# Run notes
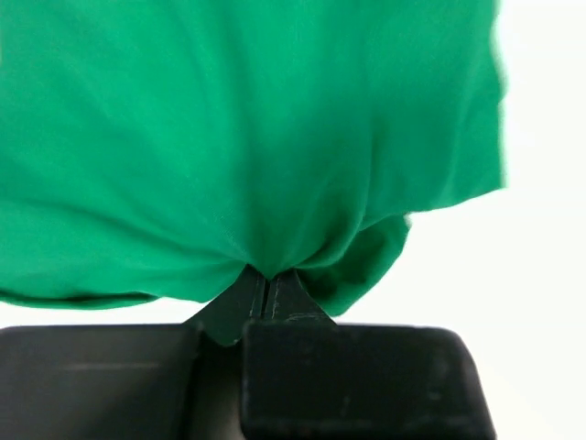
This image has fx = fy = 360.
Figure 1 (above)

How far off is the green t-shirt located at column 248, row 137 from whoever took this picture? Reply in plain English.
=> Approximately 157 millimetres.
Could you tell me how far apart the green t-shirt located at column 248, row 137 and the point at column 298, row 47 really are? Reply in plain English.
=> 42 millimetres or so.
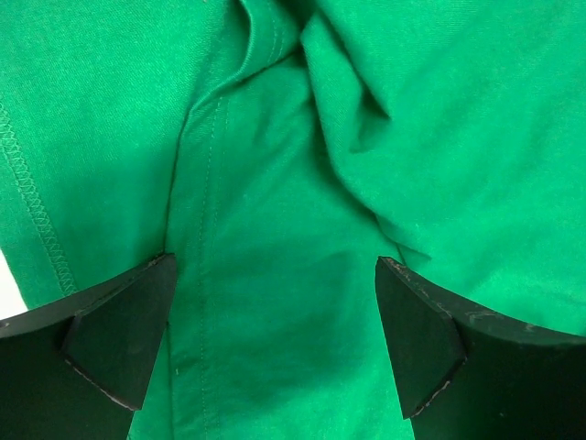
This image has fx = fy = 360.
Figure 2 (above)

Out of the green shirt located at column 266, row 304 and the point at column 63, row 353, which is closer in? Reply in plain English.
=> Looks like the point at column 63, row 353.
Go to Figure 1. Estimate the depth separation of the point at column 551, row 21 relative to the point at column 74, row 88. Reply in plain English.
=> It's 33 millimetres farther away.
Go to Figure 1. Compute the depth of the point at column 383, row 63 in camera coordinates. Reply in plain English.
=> 152 millimetres, roughly.
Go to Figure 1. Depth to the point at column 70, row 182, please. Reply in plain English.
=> It's roughly 163 millimetres from the lens.
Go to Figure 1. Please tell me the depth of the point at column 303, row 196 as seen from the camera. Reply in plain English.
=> Around 157 millimetres.
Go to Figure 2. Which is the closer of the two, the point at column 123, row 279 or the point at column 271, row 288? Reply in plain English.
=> The nearer one is the point at column 123, row 279.
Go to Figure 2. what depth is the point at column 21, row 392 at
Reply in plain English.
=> It's about 66 millimetres away.
